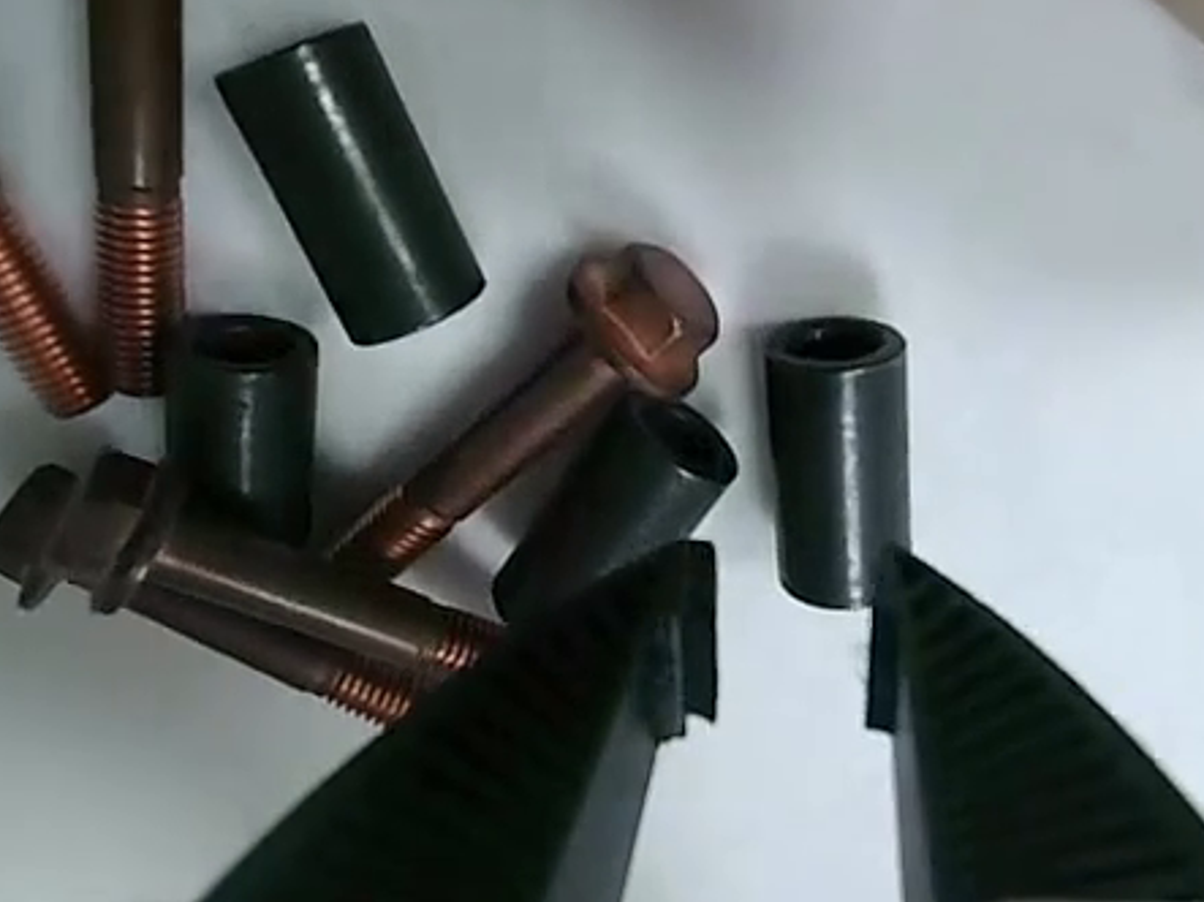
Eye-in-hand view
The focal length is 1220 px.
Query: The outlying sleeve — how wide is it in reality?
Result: 0.7 inches
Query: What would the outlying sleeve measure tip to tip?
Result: 1.4 inches
